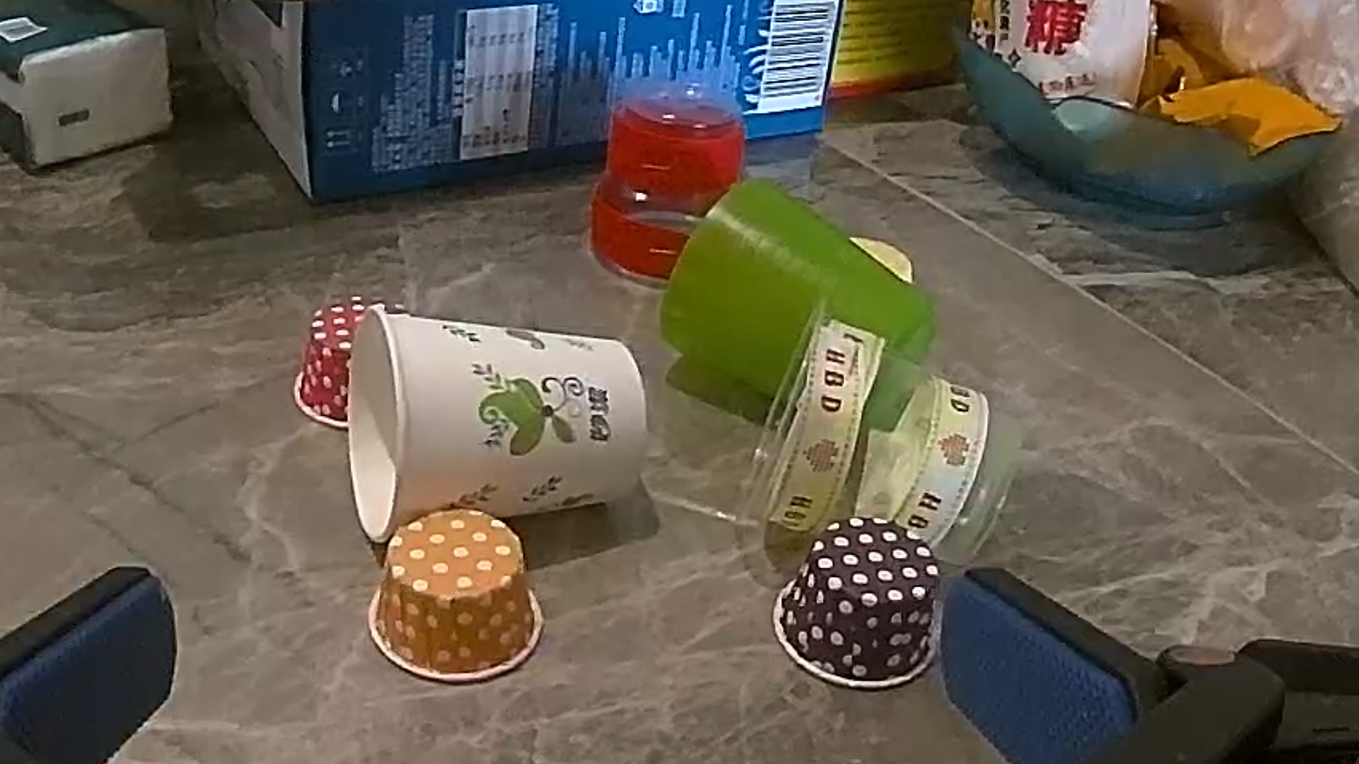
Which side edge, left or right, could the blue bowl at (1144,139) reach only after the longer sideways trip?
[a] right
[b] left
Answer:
[b] left
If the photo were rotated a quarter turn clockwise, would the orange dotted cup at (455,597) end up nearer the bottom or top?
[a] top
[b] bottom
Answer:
[a] top
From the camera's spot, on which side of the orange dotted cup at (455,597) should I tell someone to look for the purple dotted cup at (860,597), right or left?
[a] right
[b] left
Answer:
[a] right
